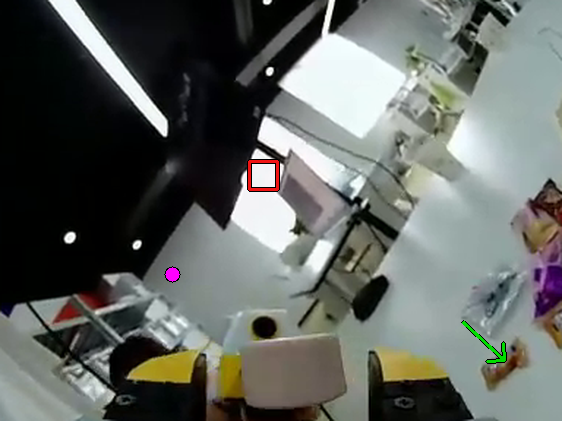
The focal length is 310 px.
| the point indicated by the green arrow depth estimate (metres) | 0.18 |
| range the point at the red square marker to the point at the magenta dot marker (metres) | 2.04 |
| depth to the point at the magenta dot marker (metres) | 4.42 |
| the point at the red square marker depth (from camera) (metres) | 4.46 |
